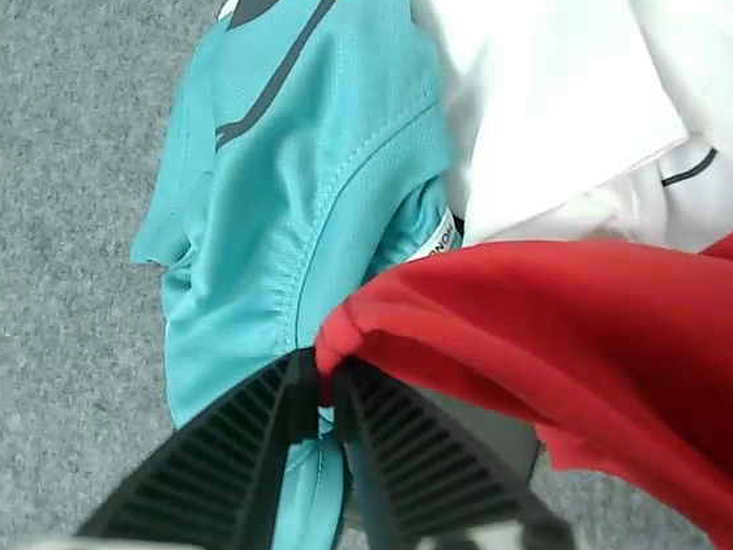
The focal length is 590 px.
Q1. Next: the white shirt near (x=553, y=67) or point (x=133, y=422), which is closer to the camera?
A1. The white shirt near (x=553, y=67)

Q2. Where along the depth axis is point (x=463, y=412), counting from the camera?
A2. 215 millimeters

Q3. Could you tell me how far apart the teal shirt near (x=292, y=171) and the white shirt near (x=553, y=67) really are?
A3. 82 millimeters

